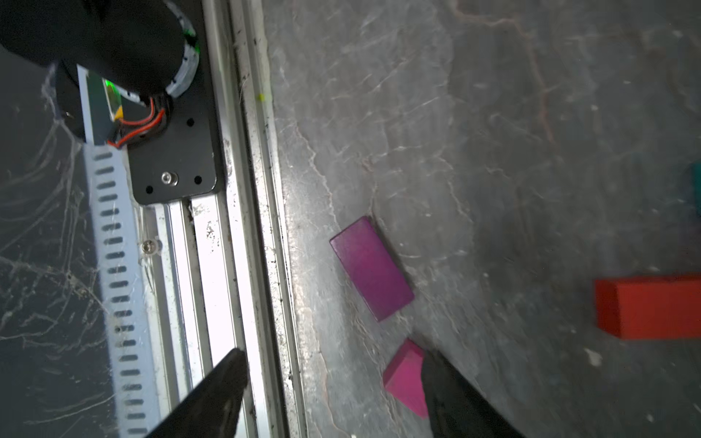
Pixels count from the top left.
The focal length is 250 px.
Are the gripper fingertips closer than 10 cm to the purple block at (376, 276)? Return a boolean.
True

How far do the arm's fingertips sit from the magenta block at (402, 373)?
About 8.3 cm.

